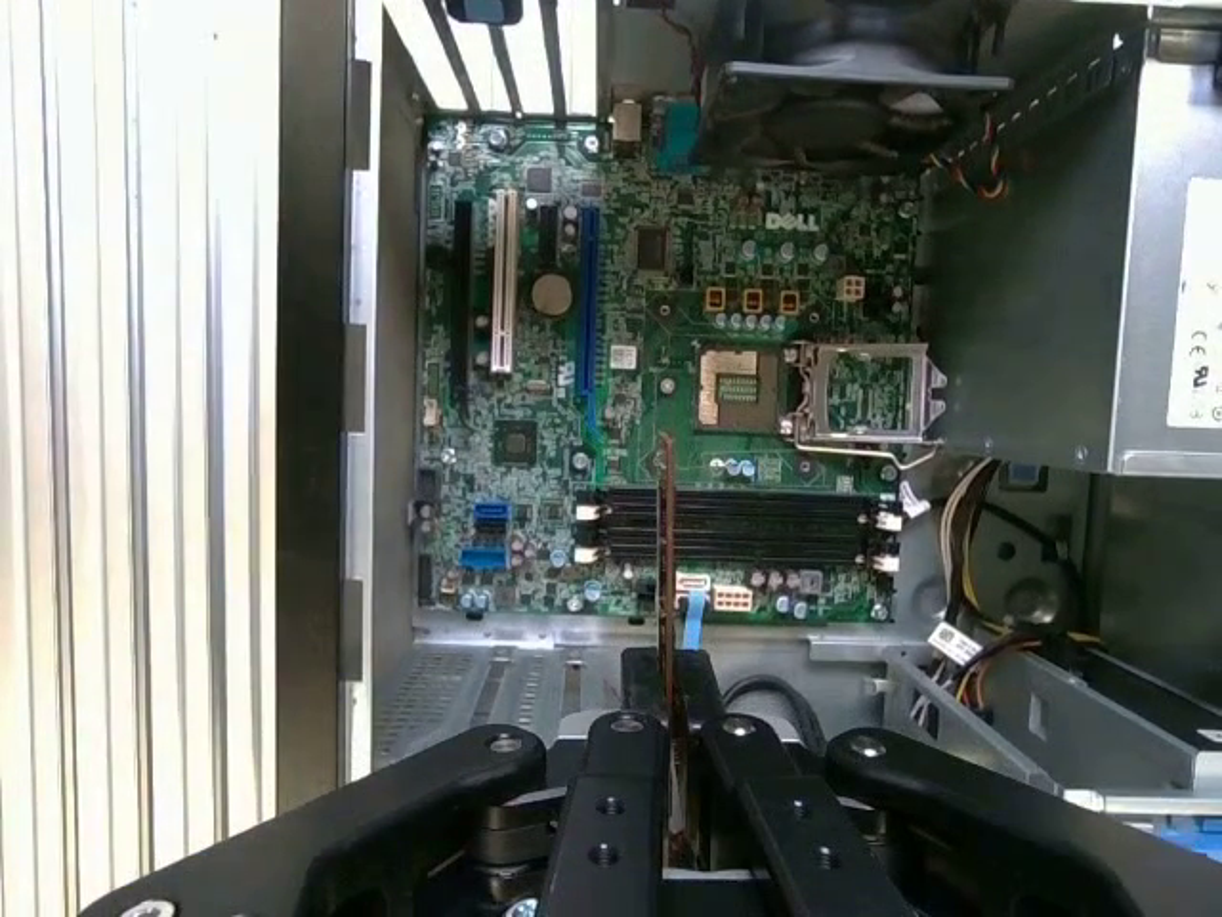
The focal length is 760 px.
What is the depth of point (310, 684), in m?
0.23
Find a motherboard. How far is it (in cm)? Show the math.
Pixel: (621, 295)
Edge pixels: (419, 353), (923, 369)
Size in pixels = sqrt((923 - 419)**2 + (369 - 353)**2) = 504 px
True size ~ 24.4 cm
Distance = focal length * true size / size in pixels = 760 * 24.4 / 504 = 36.8 cm
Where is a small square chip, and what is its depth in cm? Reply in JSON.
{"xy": [516, 438], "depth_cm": 37.7}
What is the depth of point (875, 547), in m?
0.37
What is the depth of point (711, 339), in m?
0.38
